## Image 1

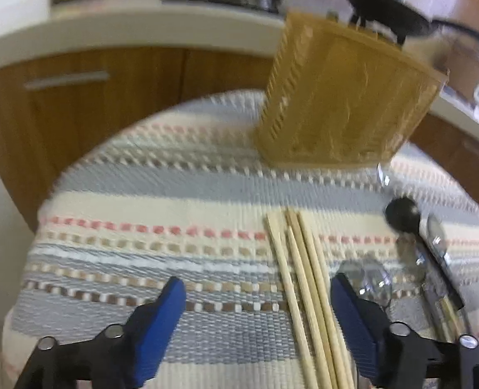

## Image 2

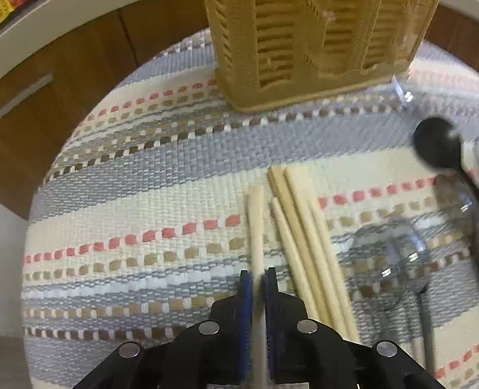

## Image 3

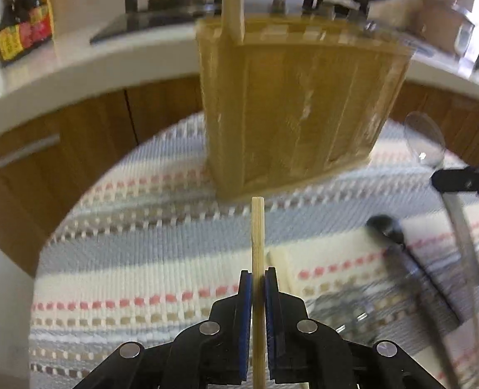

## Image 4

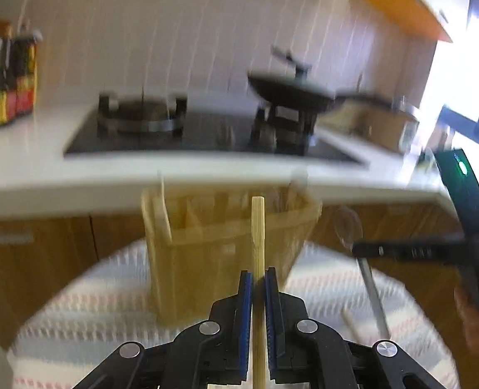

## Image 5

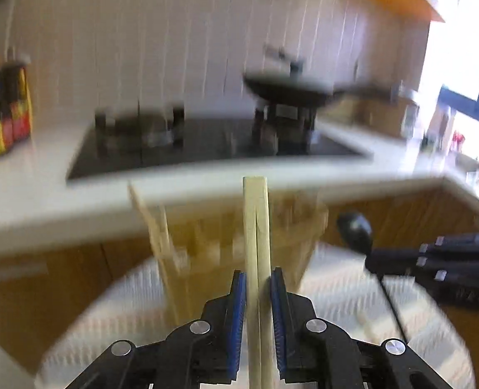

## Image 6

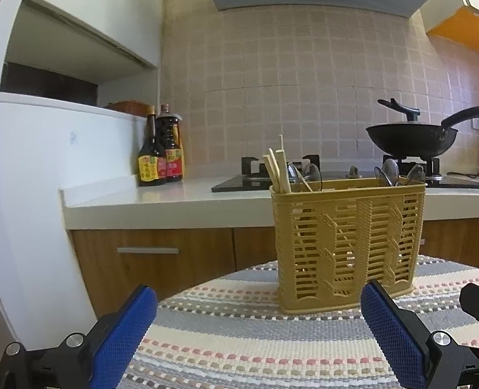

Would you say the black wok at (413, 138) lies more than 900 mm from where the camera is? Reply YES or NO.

NO

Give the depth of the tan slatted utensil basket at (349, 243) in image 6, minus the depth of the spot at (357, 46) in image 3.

110 mm

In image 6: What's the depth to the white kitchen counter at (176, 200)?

approximately 458 mm

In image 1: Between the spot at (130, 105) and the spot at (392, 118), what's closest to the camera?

the spot at (392, 118)

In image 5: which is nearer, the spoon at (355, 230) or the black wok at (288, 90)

the spoon

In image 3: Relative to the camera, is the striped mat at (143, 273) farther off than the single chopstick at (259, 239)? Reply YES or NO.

YES

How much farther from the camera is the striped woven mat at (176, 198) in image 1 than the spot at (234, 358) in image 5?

137 mm

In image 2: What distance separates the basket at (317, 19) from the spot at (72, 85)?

approximately 295 mm

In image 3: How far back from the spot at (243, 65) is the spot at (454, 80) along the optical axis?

approximately 250 mm

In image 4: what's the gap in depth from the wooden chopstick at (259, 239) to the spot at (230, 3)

approximately 585 mm

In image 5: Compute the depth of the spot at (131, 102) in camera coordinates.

approximately 775 mm

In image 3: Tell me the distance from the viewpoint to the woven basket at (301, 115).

approximately 177 mm

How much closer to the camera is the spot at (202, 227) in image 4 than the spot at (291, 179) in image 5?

152 mm

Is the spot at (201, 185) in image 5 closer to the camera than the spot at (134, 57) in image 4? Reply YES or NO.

YES

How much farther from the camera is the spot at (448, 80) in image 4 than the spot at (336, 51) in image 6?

157 mm

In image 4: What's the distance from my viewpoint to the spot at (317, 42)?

approximately 906 mm

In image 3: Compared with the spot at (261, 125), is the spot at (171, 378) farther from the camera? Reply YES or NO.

NO

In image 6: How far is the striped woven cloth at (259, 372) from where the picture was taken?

approximately 188 mm

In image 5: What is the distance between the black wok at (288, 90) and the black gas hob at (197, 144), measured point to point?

approximately 261 mm

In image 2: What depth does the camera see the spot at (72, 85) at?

approximately 255 mm

